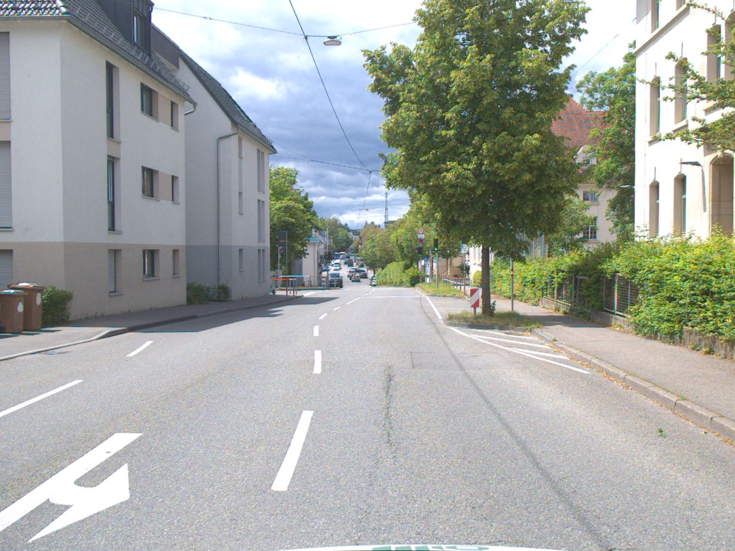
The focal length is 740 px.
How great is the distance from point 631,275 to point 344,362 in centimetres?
781

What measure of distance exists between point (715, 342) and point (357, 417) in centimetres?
723

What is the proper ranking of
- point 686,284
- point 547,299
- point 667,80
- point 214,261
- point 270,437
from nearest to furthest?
point 270,437, point 667,80, point 686,284, point 547,299, point 214,261

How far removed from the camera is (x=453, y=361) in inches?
505

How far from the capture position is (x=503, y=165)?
1948 centimetres

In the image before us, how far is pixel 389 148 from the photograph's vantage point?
20.8 m

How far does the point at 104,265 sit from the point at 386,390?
1612 centimetres

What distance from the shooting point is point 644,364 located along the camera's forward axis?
11027mm

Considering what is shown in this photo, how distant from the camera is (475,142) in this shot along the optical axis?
20031 millimetres

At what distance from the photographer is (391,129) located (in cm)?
2047

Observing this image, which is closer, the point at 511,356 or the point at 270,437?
the point at 270,437

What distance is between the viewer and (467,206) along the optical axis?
20.3m

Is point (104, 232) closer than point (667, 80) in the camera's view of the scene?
No

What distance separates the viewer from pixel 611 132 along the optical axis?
46.1 m

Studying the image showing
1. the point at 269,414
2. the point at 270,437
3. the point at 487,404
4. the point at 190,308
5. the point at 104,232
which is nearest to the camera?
the point at 270,437

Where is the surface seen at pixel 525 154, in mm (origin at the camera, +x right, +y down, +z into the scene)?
(4172, -3051, 19458)

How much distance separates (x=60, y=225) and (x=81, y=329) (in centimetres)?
419

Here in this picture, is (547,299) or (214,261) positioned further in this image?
(214,261)

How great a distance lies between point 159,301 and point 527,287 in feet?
50.1

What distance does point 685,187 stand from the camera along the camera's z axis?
83.4 ft

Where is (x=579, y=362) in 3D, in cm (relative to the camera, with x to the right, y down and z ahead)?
(363, 141, 1261)

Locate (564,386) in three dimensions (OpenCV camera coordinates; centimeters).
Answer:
(266, 143, 992)

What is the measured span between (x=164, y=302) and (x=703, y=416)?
949 inches
